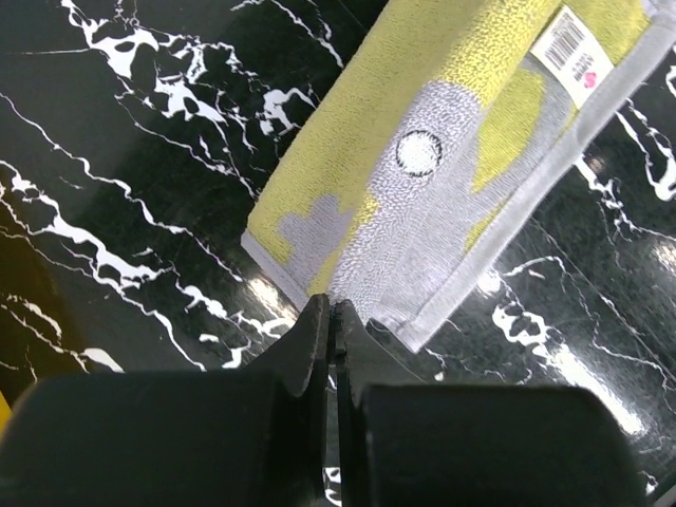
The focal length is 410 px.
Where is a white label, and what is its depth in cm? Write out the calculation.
Pixel: (568, 50)
Endpoints: (552, 73), (595, 37)
Span in pixels = sqrt((595 - 552)^2 + (73 - 37)^2) = 56 px
Physical span ≈ 3.1 cm
Depth = focal length * physical span / span in pixels = 410 * 3.1 / 56 = 22.7 cm
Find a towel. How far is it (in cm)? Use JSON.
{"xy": [433, 148], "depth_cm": 13.8}
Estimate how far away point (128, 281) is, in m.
0.24
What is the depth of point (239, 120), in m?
0.23
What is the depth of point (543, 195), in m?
0.25
